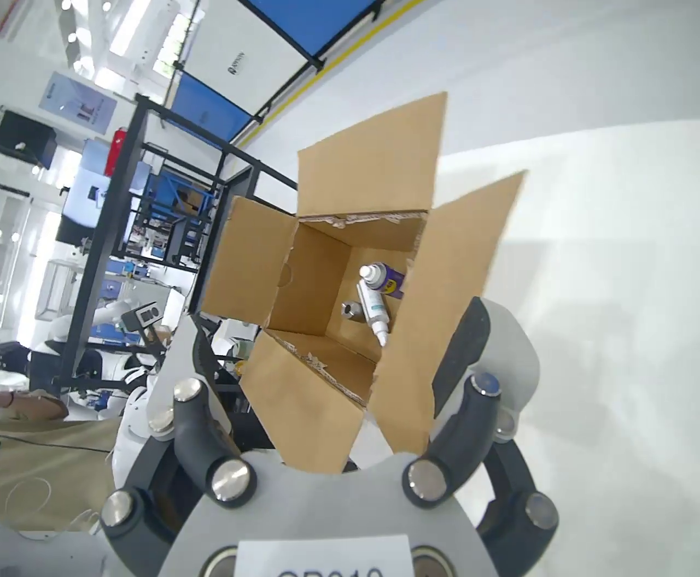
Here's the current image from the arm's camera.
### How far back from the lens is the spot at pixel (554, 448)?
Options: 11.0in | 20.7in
11.0in

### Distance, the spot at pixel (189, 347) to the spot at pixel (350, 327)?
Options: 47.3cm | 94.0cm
47.3cm

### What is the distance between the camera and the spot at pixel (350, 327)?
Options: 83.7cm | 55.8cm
55.8cm

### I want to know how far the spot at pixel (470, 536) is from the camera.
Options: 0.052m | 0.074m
0.052m

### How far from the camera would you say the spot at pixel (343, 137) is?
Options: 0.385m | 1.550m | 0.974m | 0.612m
0.385m

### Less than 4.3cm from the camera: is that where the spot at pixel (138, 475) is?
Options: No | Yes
No

